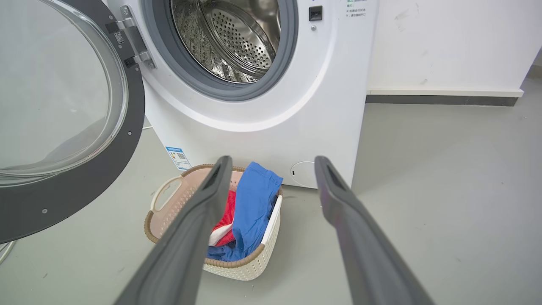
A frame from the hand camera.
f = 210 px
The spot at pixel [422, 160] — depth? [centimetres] 69.1 centimetres, roughly.
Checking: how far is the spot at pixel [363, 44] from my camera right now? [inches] 13.7 inches from the camera.
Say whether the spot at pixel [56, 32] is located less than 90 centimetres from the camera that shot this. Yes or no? Yes
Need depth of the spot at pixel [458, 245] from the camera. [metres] Approximately 0.476 metres.
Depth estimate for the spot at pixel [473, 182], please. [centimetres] Close to 59.7 centimetres.
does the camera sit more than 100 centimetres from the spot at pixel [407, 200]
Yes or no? No
